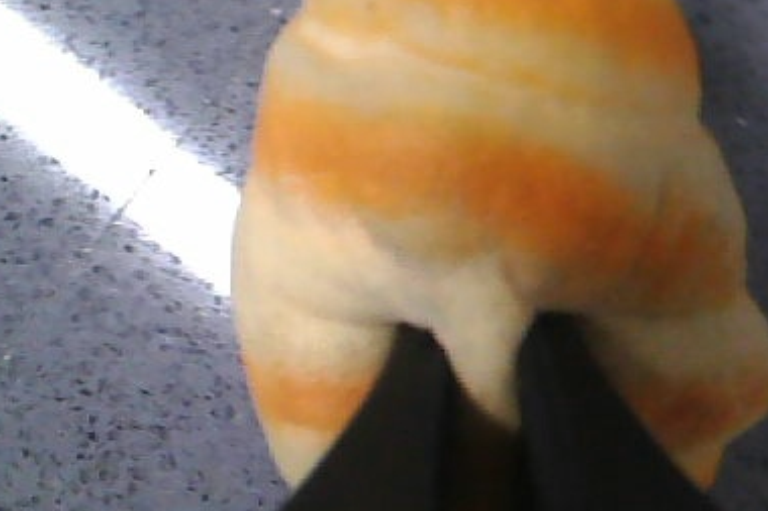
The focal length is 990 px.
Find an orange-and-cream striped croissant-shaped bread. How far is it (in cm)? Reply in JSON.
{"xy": [482, 154], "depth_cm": 10.8}
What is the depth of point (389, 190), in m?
0.108
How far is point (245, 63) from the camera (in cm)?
25.5
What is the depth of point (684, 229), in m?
0.122
